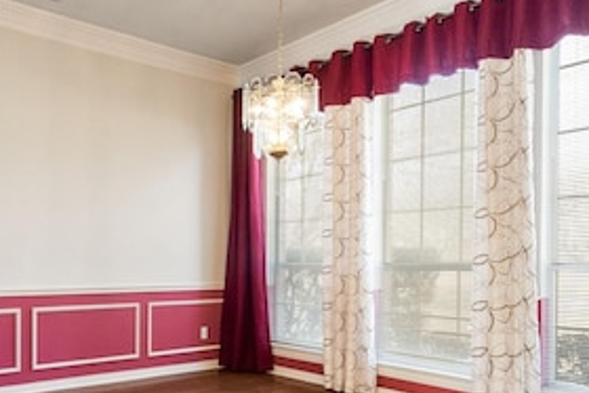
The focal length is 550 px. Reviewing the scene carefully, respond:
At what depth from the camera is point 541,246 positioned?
3943 millimetres

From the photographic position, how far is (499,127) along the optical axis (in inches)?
159

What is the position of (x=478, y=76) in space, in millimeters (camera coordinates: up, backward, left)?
(754, -4200, -1129)

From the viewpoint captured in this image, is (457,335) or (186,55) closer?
(457,335)

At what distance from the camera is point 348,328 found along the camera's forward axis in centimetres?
458

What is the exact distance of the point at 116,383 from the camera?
14.6ft

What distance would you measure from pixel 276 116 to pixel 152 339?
9.21 ft

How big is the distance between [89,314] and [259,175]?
214cm

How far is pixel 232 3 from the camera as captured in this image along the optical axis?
4.47 metres

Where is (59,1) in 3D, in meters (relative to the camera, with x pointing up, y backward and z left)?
(1.49, -4.08, 1.79)

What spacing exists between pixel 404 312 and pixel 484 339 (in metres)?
0.76

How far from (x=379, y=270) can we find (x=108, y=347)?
2366 mm

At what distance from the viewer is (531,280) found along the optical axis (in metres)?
3.82

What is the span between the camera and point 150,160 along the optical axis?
5.02 metres

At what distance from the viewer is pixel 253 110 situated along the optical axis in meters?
3.02

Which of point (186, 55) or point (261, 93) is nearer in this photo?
point (261, 93)

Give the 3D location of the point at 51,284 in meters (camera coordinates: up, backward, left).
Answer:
(-0.71, -4.15, 1.98)

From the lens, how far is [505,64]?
408 cm

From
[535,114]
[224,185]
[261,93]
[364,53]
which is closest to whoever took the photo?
[261,93]

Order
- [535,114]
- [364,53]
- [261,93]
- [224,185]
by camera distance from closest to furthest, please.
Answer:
[261,93] → [535,114] → [364,53] → [224,185]

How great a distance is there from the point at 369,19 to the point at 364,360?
2702 millimetres

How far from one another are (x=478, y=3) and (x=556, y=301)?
2.04 meters

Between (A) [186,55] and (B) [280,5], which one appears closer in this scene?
(B) [280,5]
